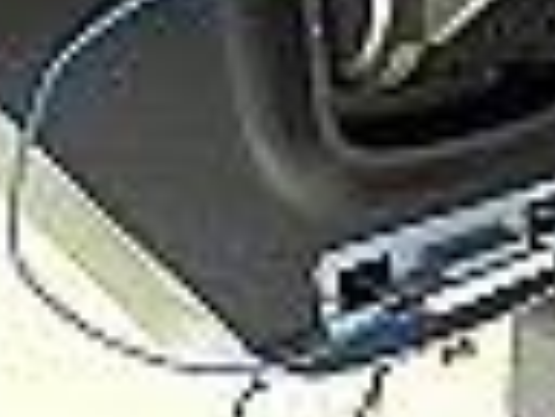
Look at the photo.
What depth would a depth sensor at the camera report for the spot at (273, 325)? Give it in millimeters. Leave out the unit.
462
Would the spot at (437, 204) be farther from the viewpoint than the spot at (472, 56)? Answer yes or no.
Yes
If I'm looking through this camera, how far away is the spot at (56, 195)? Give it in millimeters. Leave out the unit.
470
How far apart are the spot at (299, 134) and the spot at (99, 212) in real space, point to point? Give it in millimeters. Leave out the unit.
108
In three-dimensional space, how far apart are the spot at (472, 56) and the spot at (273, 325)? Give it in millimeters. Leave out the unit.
189
